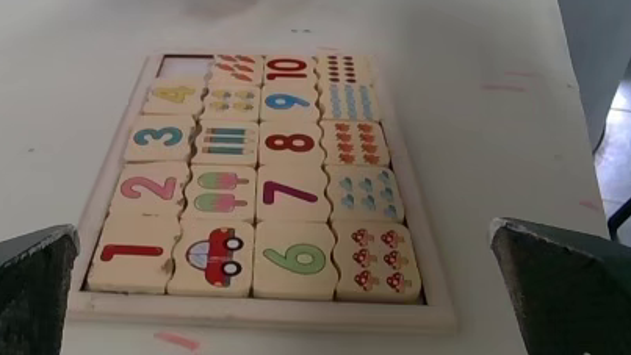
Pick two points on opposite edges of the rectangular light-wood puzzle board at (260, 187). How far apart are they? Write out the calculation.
Actual size: about 13.0 cm
Opposite edges: (97, 181), (419, 193)
Apparent size = sqrt((419 - 97)^2 + (193 - 181)^2) = 322 px
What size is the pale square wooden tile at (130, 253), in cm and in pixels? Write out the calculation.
Actual size: about 2.7 cm
Opposite edges: (94, 252), (170, 255)
Apparent size = sqrt((170 - 94)^2 + (255 - 252)^2) = 76 px
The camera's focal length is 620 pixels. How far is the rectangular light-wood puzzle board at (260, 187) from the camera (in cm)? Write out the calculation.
Distance = focal length * actual size / apparent size = 620 * 13.0 / 322 = 25.0 cm
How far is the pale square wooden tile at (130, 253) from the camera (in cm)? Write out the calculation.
Distance = focal length * actual size / apparent size = 620 * 2.7 / 76 = 22.0 cm
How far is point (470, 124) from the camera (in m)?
0.294
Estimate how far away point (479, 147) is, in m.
0.278
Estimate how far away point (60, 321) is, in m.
0.092
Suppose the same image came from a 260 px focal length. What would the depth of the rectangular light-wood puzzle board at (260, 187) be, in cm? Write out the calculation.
Distance = focal length * actual size / apparent size = 260 * 13.0 / 322 = 10.5 cm
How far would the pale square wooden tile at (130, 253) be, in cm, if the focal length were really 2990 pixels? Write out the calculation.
Distance = focal length * actual size / apparent size = 2990 * 2.7 / 76 = 106.2 cm
